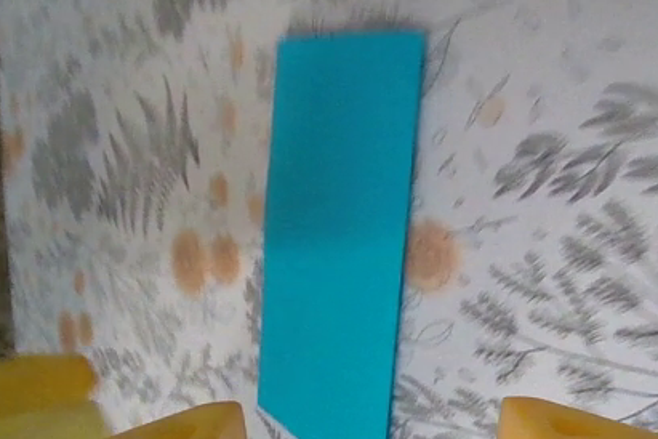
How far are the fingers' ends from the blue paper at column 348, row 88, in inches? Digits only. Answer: 8.1
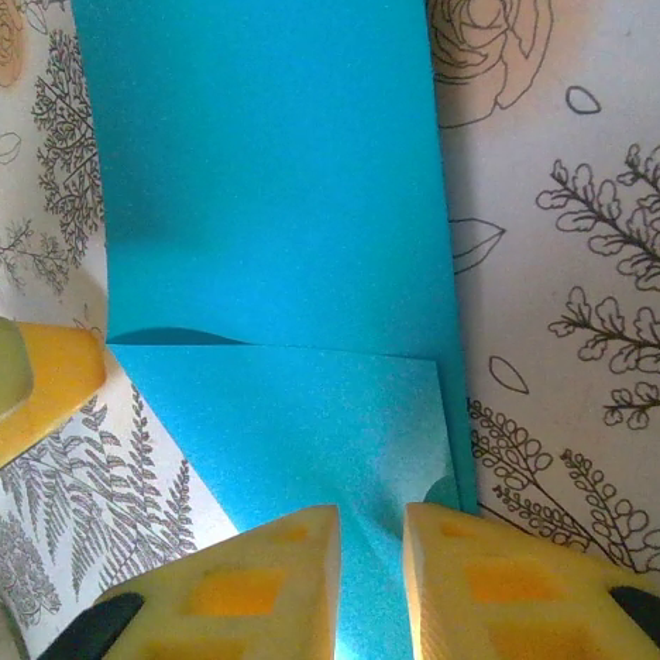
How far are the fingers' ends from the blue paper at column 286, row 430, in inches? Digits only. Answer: 1.0
